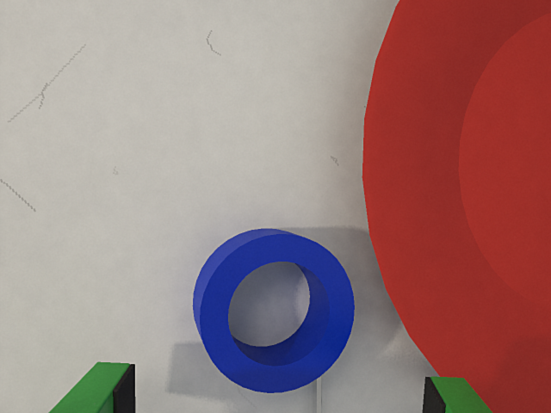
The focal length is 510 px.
- delta to the roll of tape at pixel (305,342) (gripper frame): right by 0.8 centimeters, up by 0.6 centimeters, forward by 2.3 centimeters
- the spot at pixel (320,398) vert. offset from the gripper's centerline, wrist cam: down by 1.8 centimeters
- end effector line-up move for the spot at pixel (373,281): right by 3.3 centimeters, up by 2.0 centimeters
- gripper advance to level with the spot at pixel (320,398): 3.2 centimeters
- sideways offset of the spot at pixel (320,398) from fingertips: right by 1.4 centimeters
